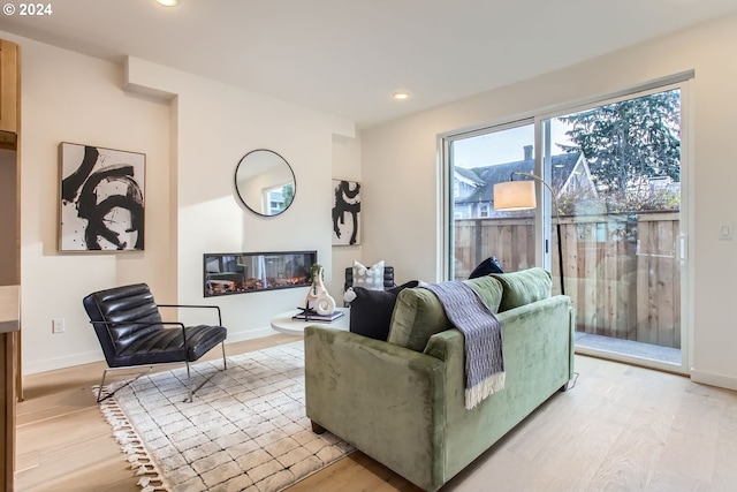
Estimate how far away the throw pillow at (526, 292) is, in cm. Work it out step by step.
Edges: (502, 292), (552, 282)
Physical size ≈ 31.8 cm
Size in pixels = √((552 − 502)² + (292 − 282)²) = 51 px
Focal length ≈ 370 px
Depth = focal length × physical size / size in pixels = 370 × 31.8 / 51 = 230.7 cm
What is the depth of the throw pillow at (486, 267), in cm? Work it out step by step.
Edges: (468, 278), (503, 271)
Physical size ≈ 25.0 cm
Size in pixels = √((503 − 468)² + (278 − 271)²) = 36 px
Depth = focal length × physical size / size in pixels = 370 × 25.0 / 36 = 256.9 cm
